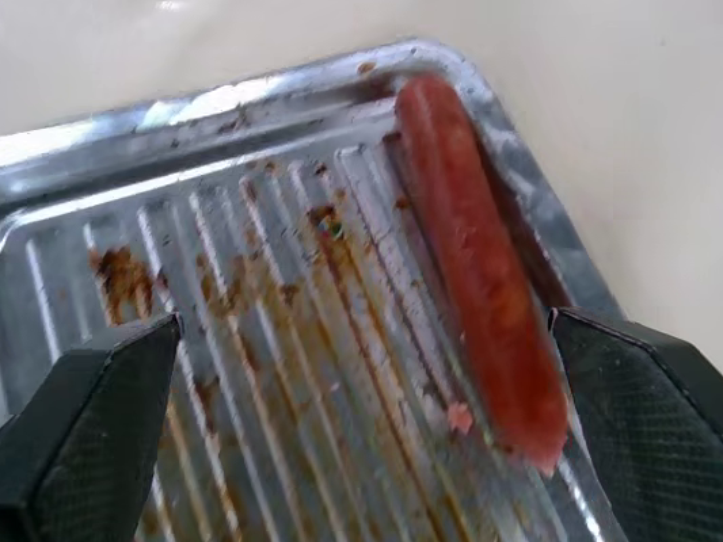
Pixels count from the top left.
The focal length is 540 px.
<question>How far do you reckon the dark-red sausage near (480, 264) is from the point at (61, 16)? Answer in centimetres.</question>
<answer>14.9 centimetres</answer>
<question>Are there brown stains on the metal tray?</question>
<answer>Yes, there are</answer>
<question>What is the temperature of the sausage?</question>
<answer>The photo can't show how warm or cold the sausage is.</answer>
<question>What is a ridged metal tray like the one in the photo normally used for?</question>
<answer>Cooking or holding food</answer>
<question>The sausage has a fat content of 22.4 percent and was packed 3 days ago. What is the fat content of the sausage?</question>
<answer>22.4 percent</answer>
